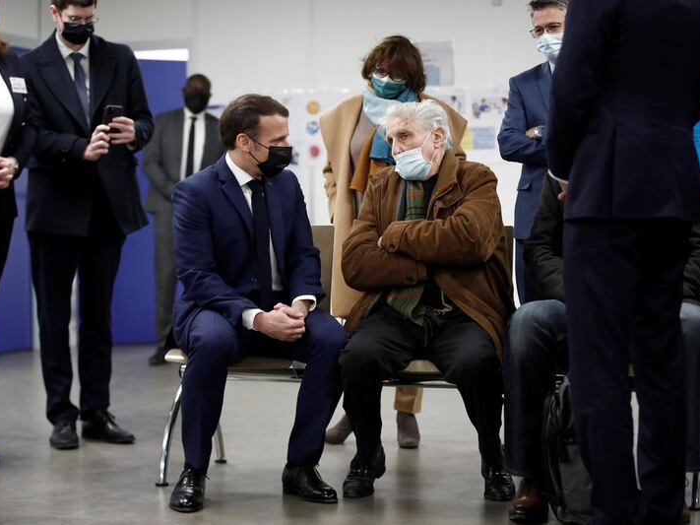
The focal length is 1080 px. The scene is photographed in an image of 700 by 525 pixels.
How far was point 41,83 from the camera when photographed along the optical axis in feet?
14.8

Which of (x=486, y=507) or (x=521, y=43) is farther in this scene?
(x=521, y=43)

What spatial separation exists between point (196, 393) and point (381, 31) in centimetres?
517

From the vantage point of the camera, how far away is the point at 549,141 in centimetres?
272

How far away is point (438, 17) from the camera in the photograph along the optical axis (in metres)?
7.97

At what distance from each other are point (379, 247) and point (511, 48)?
458 centimetres

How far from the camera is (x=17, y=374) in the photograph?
23.0 feet

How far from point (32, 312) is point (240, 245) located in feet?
17.9

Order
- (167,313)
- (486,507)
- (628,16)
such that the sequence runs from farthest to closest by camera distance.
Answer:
(167,313) > (486,507) > (628,16)

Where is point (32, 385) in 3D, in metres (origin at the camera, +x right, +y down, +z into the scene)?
(-1.89, 0.73, 6.47)

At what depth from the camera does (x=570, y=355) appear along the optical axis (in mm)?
2714

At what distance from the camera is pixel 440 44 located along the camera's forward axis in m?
7.95

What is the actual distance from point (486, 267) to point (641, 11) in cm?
124

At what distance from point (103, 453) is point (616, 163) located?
2599mm

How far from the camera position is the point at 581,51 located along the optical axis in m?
2.57

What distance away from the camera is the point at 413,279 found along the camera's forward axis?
356cm

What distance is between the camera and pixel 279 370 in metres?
3.70

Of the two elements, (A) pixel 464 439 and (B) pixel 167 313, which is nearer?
(A) pixel 464 439

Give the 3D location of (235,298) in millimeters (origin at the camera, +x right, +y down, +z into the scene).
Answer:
(-382, 122, 3622)

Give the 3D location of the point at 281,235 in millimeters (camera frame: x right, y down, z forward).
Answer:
(-241, -93, 3784)

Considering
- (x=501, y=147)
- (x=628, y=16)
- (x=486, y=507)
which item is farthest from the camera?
(x=501, y=147)

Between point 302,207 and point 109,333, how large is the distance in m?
1.29

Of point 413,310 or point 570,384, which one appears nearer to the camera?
point 570,384
